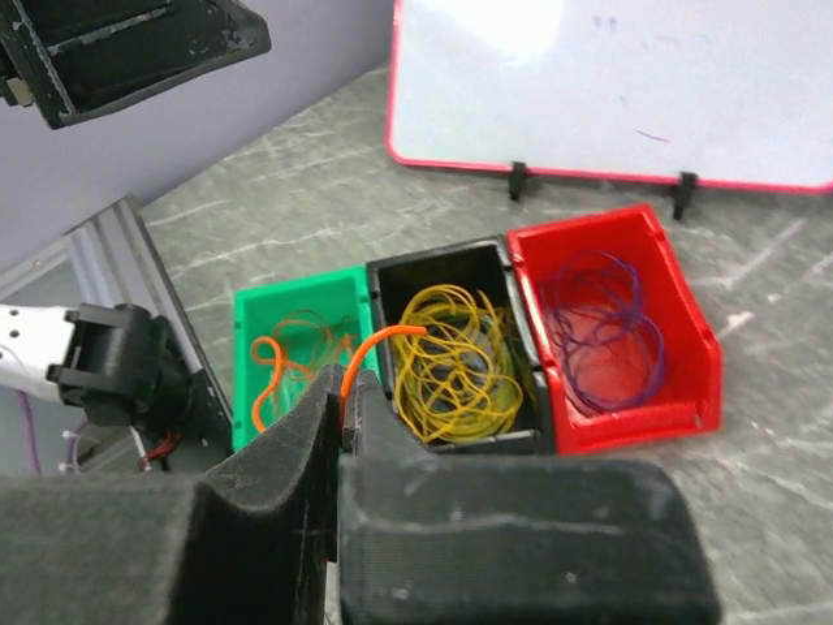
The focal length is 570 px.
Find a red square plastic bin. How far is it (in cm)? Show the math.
Location: (624, 233)
Opposite edges: (594, 214), (648, 440)
Size in pixels = sqrt((648 - 594)^2 + (440 - 214)^2) = 232 px
Actual size: about 18.2 cm
Distance = focal length * actual size / size in pixels = 570 * 18.2 / 232 = 44.7 cm
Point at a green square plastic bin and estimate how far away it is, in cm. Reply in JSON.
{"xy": [328, 293], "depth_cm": 50.6}
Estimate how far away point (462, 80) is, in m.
0.57
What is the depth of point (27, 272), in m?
0.68
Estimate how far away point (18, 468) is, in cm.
56.1
